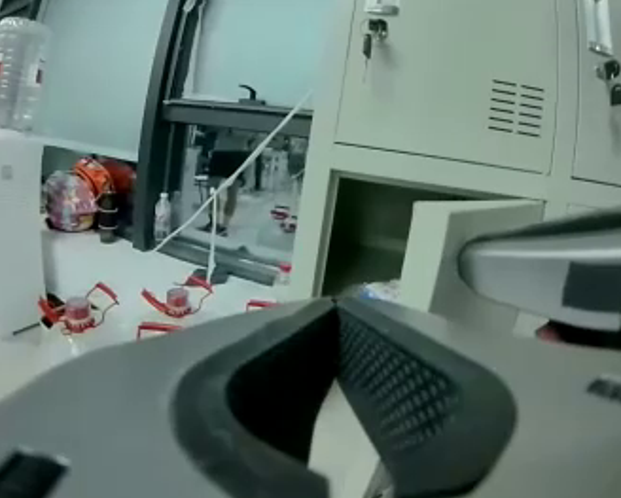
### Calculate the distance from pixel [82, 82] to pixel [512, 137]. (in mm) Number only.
2189

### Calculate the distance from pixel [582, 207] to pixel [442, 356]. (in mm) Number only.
350

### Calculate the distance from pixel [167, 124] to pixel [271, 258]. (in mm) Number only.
818

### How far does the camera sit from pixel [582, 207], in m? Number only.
0.262

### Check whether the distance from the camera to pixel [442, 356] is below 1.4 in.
No.

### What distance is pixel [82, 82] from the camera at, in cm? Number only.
134.2

